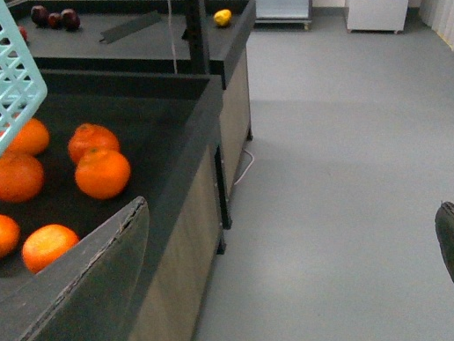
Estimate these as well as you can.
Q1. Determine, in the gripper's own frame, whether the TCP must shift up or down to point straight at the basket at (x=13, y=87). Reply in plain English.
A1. To aim directly at the basket at (x=13, y=87), the end effector must shift, in its own frame, down.

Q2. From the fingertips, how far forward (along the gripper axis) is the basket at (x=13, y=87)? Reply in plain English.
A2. The forward offset of the basket at (x=13, y=87) from the gripper's fingertips along the tool axis is 28.3 centimetres.

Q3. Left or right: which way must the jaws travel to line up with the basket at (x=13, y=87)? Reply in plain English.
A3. Relative to my fingers, the basket at (x=13, y=87) is on my left.

